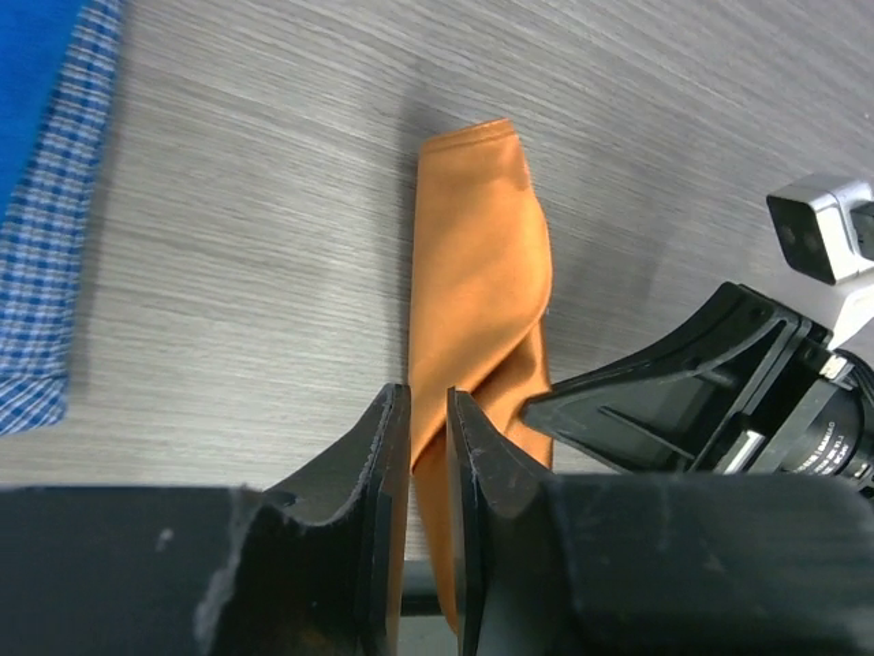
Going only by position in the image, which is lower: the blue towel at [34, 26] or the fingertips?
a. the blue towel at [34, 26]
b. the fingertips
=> b
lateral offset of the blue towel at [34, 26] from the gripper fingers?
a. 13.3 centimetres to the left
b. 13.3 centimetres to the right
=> a
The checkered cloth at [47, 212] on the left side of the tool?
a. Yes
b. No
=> a
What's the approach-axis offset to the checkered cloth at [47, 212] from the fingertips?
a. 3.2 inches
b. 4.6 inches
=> a
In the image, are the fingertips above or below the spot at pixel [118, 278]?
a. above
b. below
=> b
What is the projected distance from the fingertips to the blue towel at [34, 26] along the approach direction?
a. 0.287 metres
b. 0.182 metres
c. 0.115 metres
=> c
